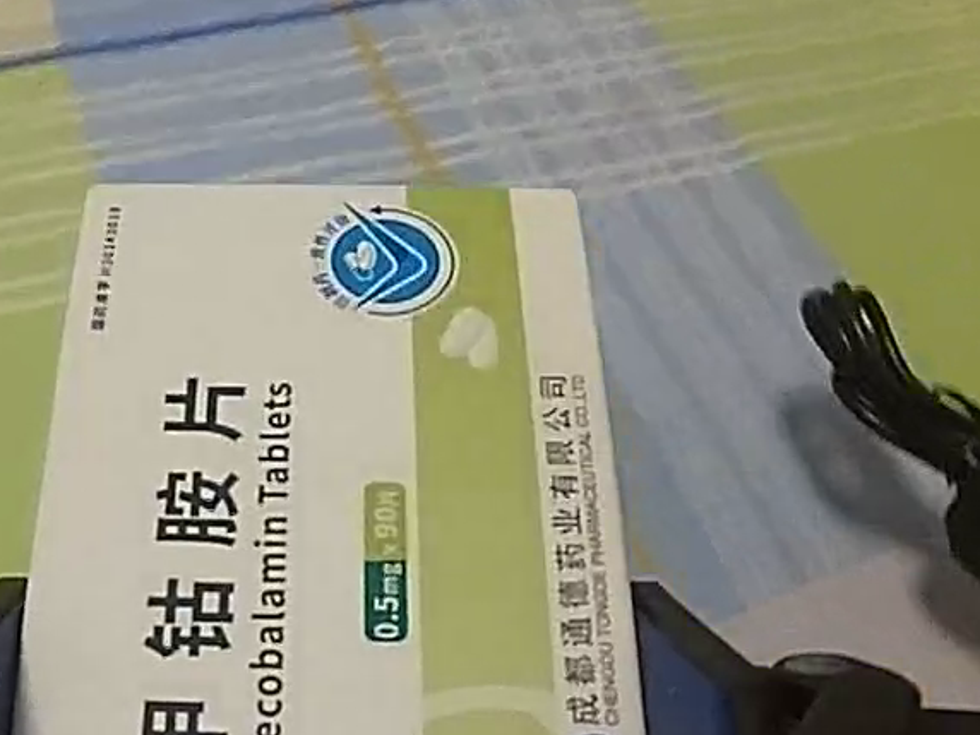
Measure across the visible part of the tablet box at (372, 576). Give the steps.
Real size: about 6.8 cm
Opposite edges: (29, 568), (627, 583)
Size in pixels = sqrt((627 - 29)^2 + (583 - 568)^2) = 598 px
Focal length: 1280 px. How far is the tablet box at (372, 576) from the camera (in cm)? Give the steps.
Distance = focal length * real size / size in pixels = 1280 * 6.8 / 598 = 14.6 cm
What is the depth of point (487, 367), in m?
0.157
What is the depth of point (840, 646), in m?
0.204
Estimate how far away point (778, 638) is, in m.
0.205
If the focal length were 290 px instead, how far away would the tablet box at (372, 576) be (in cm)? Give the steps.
Distance = focal length * real size / size in pixels = 290 * 6.8 / 598 = 3.3 cm
